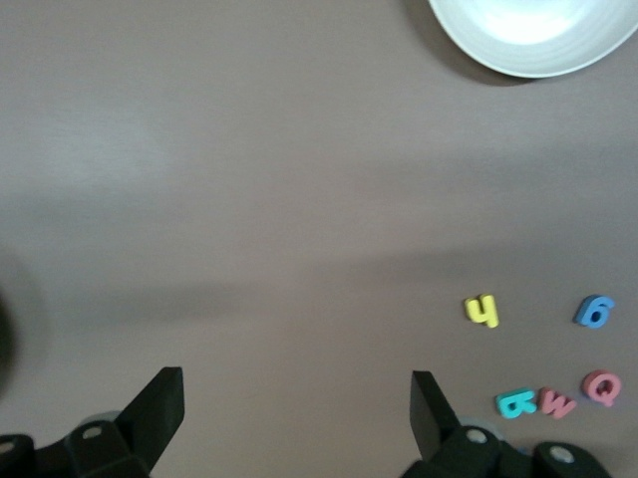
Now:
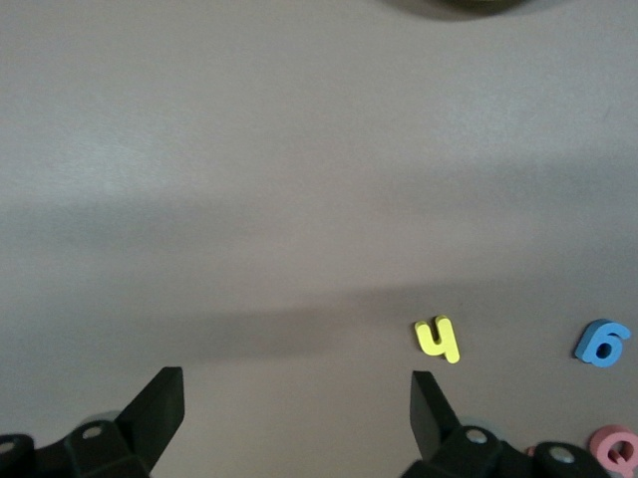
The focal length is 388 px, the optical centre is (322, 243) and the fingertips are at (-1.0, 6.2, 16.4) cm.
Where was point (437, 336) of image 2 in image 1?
[482, 309]
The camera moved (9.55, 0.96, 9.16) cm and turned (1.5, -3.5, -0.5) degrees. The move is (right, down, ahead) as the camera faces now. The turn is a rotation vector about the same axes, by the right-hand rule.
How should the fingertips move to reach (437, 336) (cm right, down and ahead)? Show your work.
Match in image 1: (482, 309)
Lens distortion: small
Corrected for the turn = (482, 309) rotated by (-1.5, 3.5, 0.5) degrees = (511, 323)
Shift in x = 511 - 437 = 74 px
Pixels from centre = 511 - 322 = 189 px
Depth = (focal length * move right - pixels from centre * move ahead) / shift = (388 * 9.55 - 189 * 9.16) / 74 = (3705.4 - 1731.24) / 74 = 1974.16 / 74 = 26.7 cm
Right of the camera = (x - centre x) * depth / focal length = (437 - 322) * 26.7 / 388 = 7.9 cm
Down from the camera = (y - centre y) * depth / focal length = (336 - 243) * 26.7 / 388 = 6.4 cm
Offset = (right, down, depth) - fingertips = (7.9, 6.4, 26.7) - (-1.0, 6.2, 16.4) = (8.9, 0.2, 10.3) cm
Would the fingertips close on that exact spot? no
